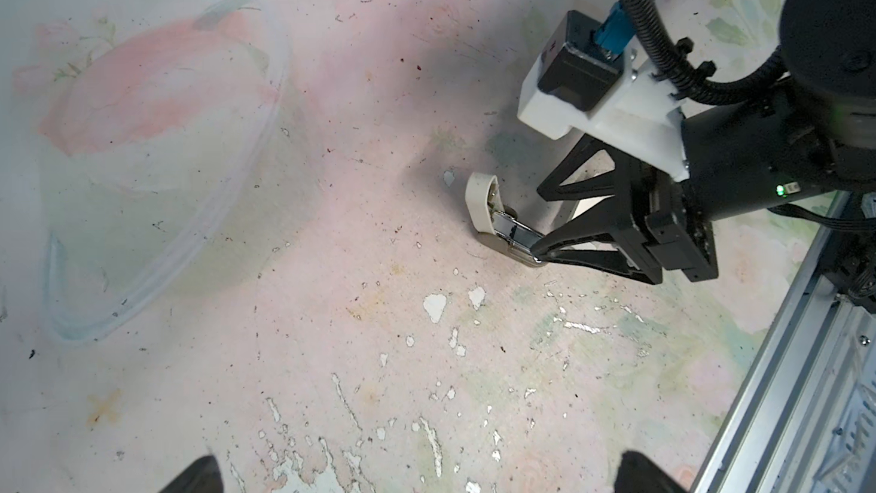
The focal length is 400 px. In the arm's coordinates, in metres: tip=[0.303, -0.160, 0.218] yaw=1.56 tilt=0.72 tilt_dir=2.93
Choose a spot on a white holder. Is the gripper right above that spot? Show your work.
White holder: pixel (597, 121)
Going straight down, the gripper lands at: (360, 384)
Gap right in the image ≈ 0.103 m
Gap up in the image ≈ 0.125 m
Image right, in the arm's axes = (cos(yaw), sin(yaw)) = (cos(1.56), sin(1.56)) = (0.011, 1.000)
Image up, in the arm's axes = (-sin(yaw), cos(yaw)) = (-1.000, 0.011)
Move = gap right · image right + gap up · image up = 0.103 · (0.011, 1.000) + 0.125 · (-1.000, 0.011) = (-0.124, 0.104) m
Goal = tip + move = (0.303, -0.160) + (-0.124, 0.104) = (0.179, -0.056) m
Distance to move = √((-0.124)² + 0.104²) = 0.162 m
Lined up (within 0.02 m)? 0.162 ≥ 0.02, so no
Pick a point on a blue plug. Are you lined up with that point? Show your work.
Blue plug: pixel (613, 33)
Going straight down, the gripper lands at: (360, 384)
Gap right in the image ≈ 0.095 m
Gap up in the image ≈ 0.150 m
Image right, in the arm's axes = (cos(yaw), sin(yaw)) = (cos(1.56), sin(1.56)) = (0.011, 1.000)
Image up, in the arm's axes = (-sin(yaw), cos(yaw)) = (-1.000, 0.011)
Move = gap right · image right + gap up · image up = 0.095 · (0.011, 1.000) + 0.150 · (-1.000, 0.011) = (-0.149, 0.097) m
Goal = tip + move = (0.303, -0.160) + (-0.149, 0.097) = (0.154, -0.063) m
Distance to move = √((-0.149)² + 0.097²) = 0.178 m
Lined up (within 0.02 m)? 0.178 ≥ 0.02, so no
